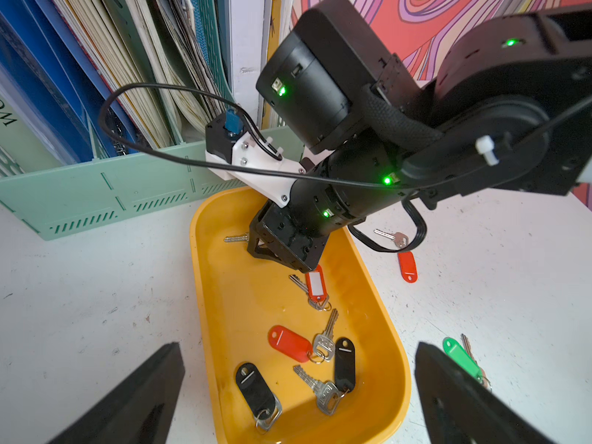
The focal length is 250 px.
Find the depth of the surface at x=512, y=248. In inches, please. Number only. 16.1
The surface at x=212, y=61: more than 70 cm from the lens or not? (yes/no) no
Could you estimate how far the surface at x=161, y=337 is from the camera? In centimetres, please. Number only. 25.0
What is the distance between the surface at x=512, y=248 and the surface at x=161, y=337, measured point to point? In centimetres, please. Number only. 52.2
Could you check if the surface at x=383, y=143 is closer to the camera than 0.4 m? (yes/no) yes
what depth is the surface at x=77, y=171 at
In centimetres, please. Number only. 23.4
